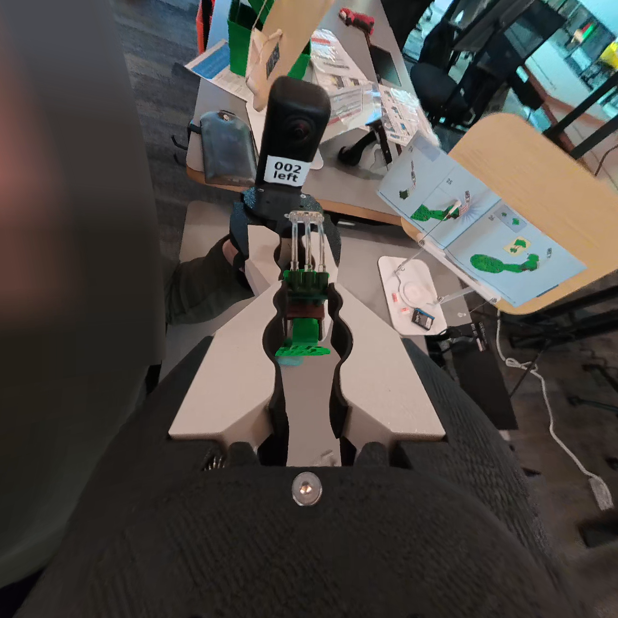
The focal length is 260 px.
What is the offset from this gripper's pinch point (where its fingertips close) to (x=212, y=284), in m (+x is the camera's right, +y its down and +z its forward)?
(-0.128, -0.019, 0.194)

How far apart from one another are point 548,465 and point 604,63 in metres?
4.711

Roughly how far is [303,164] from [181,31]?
2826mm

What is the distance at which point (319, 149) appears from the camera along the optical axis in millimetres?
692

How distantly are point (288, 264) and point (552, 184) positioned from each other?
47.3 centimetres

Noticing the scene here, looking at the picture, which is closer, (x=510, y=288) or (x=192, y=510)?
(x=192, y=510)

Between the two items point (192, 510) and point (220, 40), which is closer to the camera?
point (192, 510)

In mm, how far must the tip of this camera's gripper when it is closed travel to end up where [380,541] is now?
122

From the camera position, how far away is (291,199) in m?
0.242

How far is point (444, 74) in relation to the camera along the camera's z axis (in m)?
2.033

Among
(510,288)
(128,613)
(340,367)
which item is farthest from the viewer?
(510,288)

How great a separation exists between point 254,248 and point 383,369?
14.4 centimetres

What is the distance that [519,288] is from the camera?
0.514 metres

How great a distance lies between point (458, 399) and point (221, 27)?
1147mm

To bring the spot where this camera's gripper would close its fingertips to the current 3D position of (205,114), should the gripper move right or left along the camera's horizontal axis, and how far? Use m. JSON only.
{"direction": "left", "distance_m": 0.231}

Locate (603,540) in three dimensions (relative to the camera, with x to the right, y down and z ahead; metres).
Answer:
(1.510, 1.189, 1.329)

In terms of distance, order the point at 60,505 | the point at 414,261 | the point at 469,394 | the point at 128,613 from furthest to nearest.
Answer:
1. the point at 414,261
2. the point at 469,394
3. the point at 60,505
4. the point at 128,613

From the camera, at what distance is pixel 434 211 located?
0.511 meters

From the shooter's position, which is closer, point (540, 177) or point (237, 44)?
point (540, 177)

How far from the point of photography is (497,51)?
5.534 feet

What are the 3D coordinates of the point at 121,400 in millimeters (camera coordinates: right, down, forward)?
(-219, 107, 302)

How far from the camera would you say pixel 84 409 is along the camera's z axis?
0.254m

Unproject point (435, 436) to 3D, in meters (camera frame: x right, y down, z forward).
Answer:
(0.031, 0.031, 0.063)

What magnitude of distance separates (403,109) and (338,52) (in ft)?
1.043

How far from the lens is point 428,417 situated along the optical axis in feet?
0.220

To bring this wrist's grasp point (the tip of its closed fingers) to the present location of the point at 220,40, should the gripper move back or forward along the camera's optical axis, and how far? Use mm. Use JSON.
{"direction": "forward", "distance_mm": 590}

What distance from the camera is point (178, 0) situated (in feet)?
6.969
